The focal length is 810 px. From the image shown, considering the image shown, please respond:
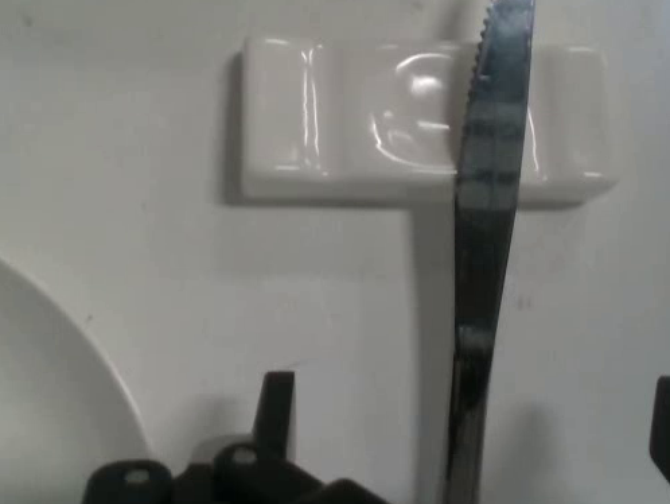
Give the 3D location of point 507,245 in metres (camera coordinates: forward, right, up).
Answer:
(0.216, 0.046, 0.002)

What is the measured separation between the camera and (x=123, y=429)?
18.9 centimetres

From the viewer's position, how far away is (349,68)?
21.0 cm

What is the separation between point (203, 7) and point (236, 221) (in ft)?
0.195

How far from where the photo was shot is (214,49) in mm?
222

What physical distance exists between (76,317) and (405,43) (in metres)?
0.110

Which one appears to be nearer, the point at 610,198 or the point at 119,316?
the point at 119,316

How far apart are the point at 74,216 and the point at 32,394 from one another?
46 mm

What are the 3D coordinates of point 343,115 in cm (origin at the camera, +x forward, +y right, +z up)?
(20.7, 0.2, 3.5)

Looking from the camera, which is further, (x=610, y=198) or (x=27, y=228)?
(x=610, y=198)

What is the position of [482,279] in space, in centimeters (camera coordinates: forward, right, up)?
(21.5, 3.9, -0.7)

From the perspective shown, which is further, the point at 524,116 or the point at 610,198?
the point at 610,198

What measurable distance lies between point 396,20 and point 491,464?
0.407 feet

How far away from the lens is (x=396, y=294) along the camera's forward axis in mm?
220

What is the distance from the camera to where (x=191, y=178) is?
21.6 centimetres

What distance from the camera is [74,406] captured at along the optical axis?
195mm

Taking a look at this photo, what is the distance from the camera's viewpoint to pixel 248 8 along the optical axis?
225mm

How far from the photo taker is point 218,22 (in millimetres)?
223

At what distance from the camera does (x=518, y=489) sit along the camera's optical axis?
8.53 inches

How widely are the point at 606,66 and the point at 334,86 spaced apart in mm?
74

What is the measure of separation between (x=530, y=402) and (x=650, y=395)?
0.111ft
